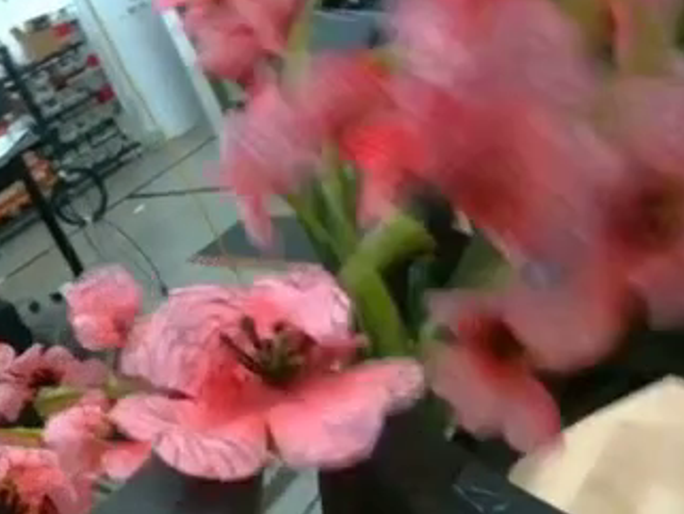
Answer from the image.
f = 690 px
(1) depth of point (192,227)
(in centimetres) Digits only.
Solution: 387.9
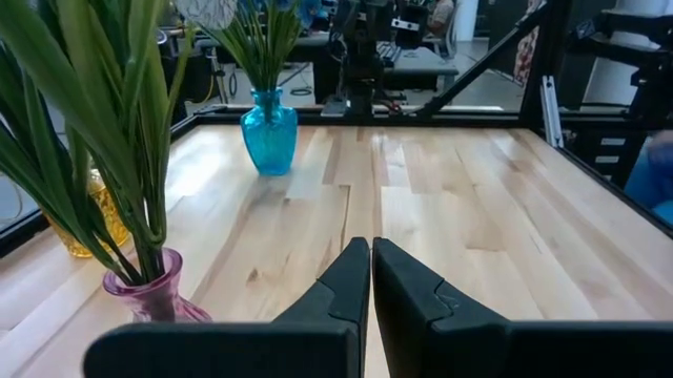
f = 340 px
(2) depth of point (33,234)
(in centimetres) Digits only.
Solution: 39.4
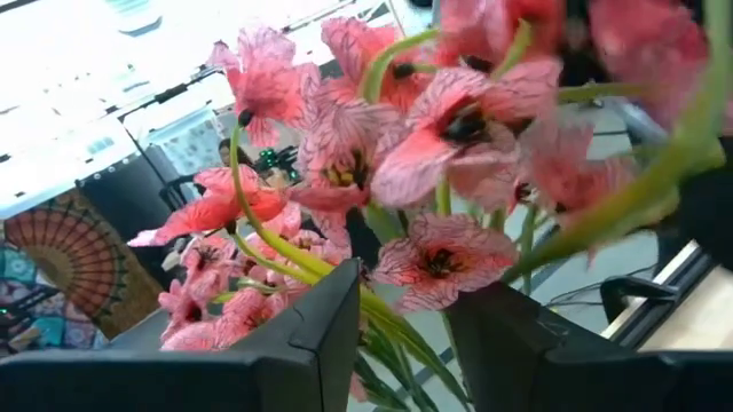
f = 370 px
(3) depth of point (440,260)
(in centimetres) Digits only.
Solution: 9.4
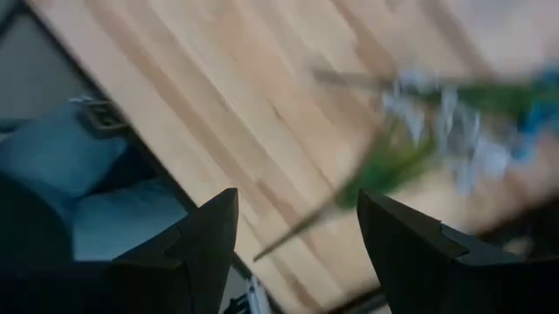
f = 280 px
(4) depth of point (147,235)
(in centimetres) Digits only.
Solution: 74.6
